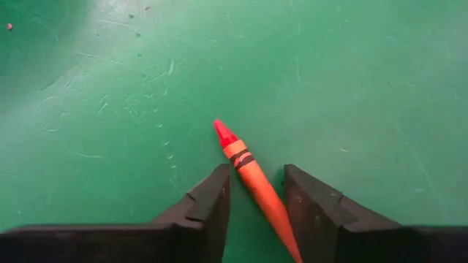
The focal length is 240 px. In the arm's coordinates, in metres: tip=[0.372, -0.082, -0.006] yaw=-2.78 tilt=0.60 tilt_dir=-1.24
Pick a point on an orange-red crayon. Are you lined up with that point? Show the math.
Orange-red crayon: pixel (251, 175)
Going straight down, the gripper lands at: (258, 174)
Offset right in the picture ≈ -0.004 m
Offset up in the picture ≈ -0.001 m
Picture right, in the arm's axes = (cos(yaw), sin(yaw)) = (cos(-2.78), sin(-2.78)) = (-0.935, -0.354)
Picture up, in the arm's axes = (-sin(yaw), cos(yaw)) = (0.354, -0.935)
Move = offset right * picture right + offset up * picture up = -0.004 * (-0.935, -0.354) + (-0.001) * (0.354, -0.935) = (0.003, 0.002) m
Target = tip + move = (0.372, -0.082) + (0.003, 0.002) = (0.375, -0.080) m
Distance to move = sqrt(0.003^2 + 0.002^2) = 0.004 m
Lined up (within 0.02 m)? 0.004 < 0.02, so yes
